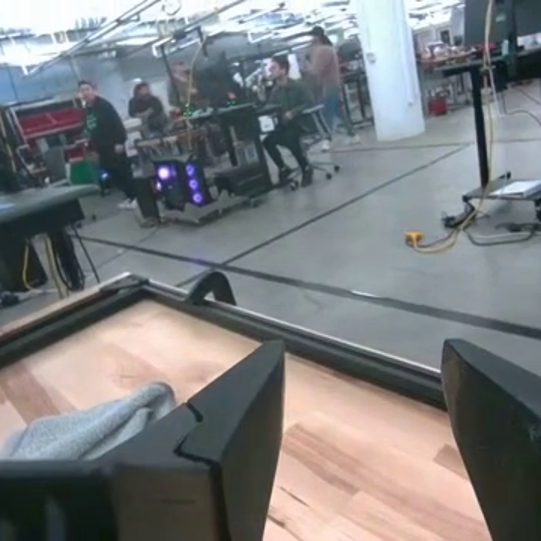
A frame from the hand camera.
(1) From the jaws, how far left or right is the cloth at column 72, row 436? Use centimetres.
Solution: 22.0 cm to the left
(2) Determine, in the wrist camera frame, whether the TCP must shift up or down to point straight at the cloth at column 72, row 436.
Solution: down
